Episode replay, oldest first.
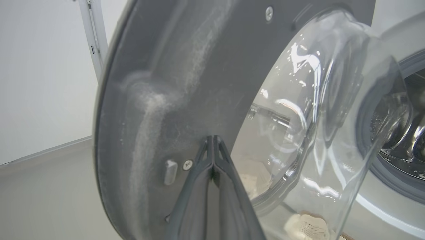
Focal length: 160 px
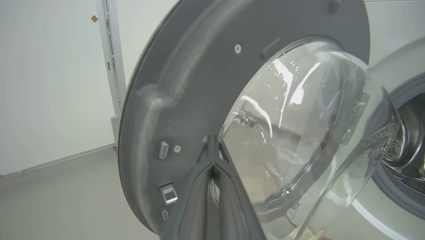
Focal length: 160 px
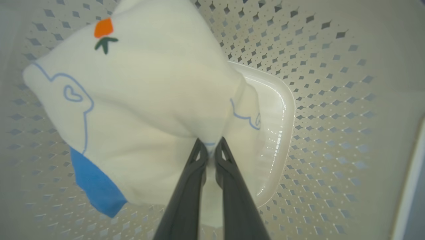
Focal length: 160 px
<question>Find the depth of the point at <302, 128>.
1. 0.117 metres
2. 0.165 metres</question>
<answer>2.</answer>
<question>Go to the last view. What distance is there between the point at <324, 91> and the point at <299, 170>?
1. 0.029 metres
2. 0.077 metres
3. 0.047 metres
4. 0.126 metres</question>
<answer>2.</answer>
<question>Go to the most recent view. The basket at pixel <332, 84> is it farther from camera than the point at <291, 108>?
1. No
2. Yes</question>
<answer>1.</answer>
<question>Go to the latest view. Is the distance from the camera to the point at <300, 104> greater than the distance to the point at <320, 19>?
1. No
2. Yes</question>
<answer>2.</answer>
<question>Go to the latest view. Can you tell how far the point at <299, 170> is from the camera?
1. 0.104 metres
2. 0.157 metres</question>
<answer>2.</answer>
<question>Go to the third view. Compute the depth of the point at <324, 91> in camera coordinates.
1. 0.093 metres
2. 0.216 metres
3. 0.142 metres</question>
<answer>3.</answer>
